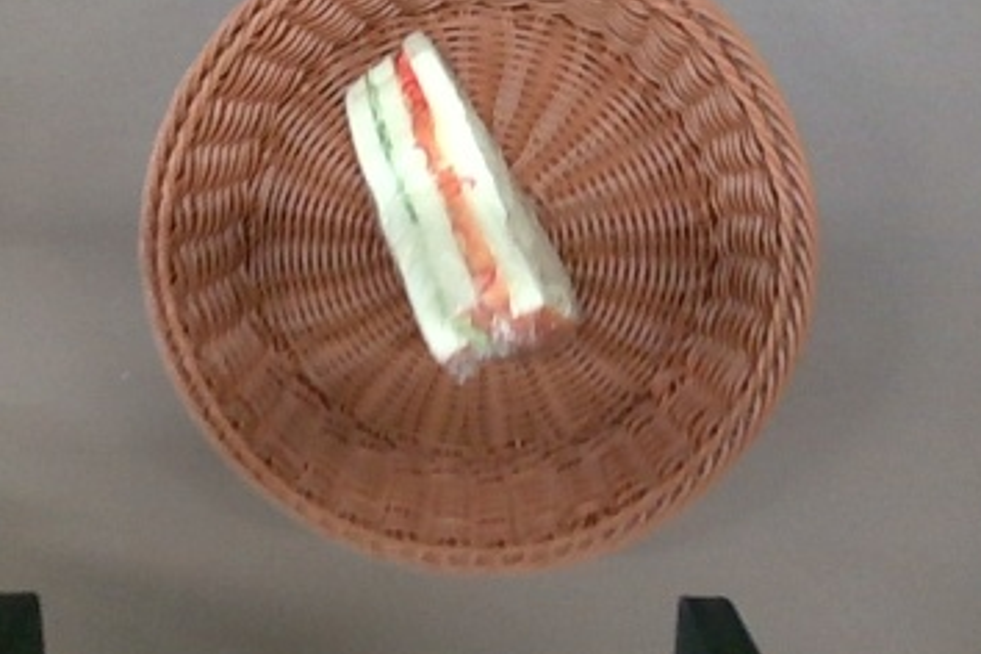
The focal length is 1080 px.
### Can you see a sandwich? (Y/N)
Y

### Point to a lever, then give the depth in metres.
lever not visible

